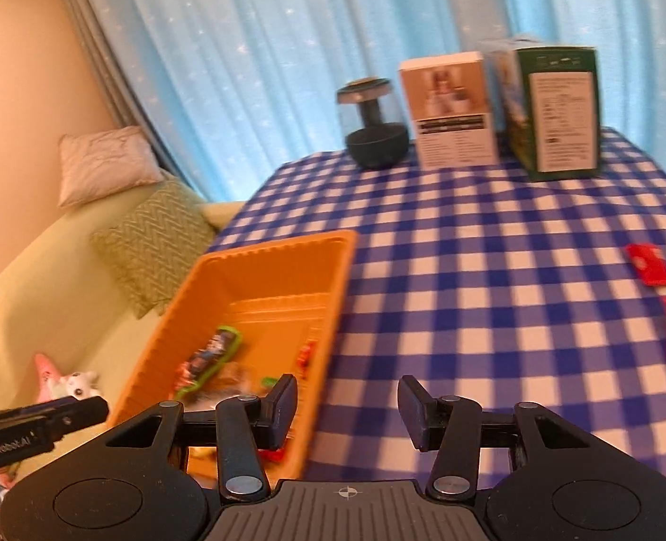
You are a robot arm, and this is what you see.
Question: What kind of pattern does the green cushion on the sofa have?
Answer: It has a zigzag, chevron-like pattern.

Question: Give an estimate of the distance between the blue-and-white checked tablecloth located at (490, 264) and pixel (88, 67). Answer in a sentence.
Answer: The estimated distance from pixel (88, 67) to the blue-and-white checked tablecloth located at (490, 264) is 1866 mm.

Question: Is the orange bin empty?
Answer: No, there are several colourful items inside the orange bin.

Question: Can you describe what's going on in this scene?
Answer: A black two-fingered gripper is open in front of a table covered with a checked cloth, with an orange bin of colourful items on the left. Two boxes and a dark-based container with a clear upper part stand at the back of the table. Behind them are light blue curtains, and a pale sofa with cushions is off to the left.

Question: I want to know how far pixel (288, 233) is from the camera. Answer in a sentence.
Answer: From where the picture was taken, pixel (288, 233) is about 557 mm away.

